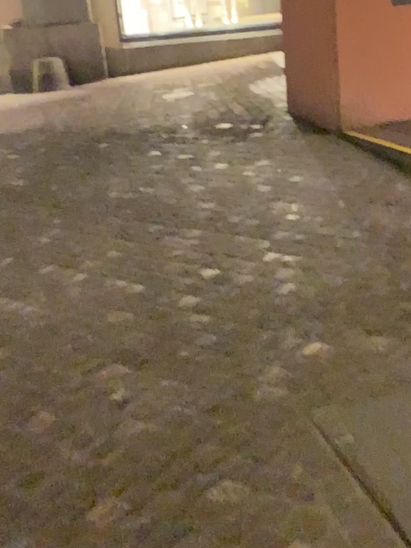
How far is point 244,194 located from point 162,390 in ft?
6.26

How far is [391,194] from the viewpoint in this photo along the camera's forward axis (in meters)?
4.11

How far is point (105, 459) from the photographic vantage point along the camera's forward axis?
2.42 m

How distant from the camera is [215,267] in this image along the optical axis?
11.8ft

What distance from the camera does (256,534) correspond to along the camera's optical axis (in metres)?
2.03

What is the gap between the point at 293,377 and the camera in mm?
2657

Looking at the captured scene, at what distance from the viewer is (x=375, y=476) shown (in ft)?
7.01

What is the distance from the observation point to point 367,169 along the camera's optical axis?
15.0 feet

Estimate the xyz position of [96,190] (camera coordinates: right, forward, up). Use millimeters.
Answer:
(-614, 4994, 479)

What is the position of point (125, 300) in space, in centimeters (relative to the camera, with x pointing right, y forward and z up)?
(-31, 346, -10)

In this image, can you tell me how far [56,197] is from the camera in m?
4.98

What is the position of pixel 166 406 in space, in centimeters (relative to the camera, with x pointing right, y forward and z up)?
(-11, 264, -40)

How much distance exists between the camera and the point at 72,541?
2126 mm
